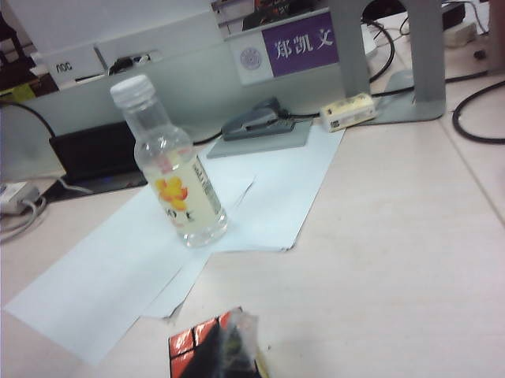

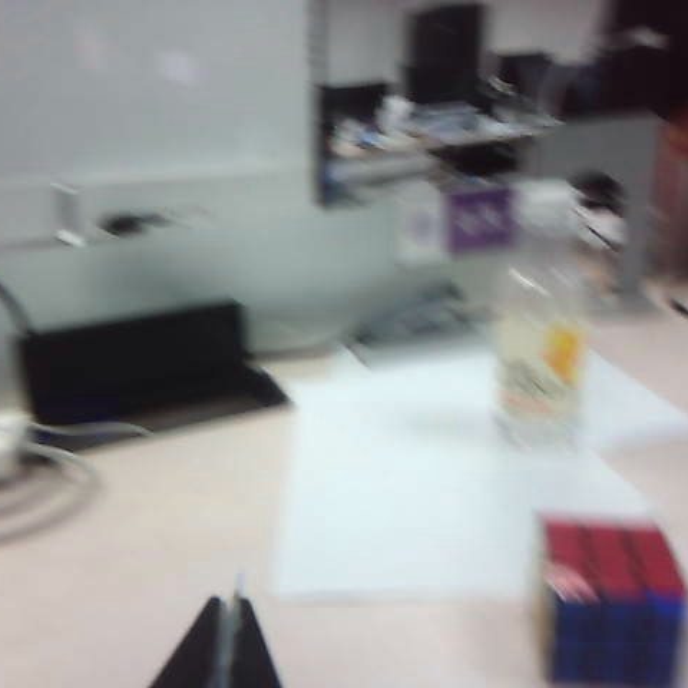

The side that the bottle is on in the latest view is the right.
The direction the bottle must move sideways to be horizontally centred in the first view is right.
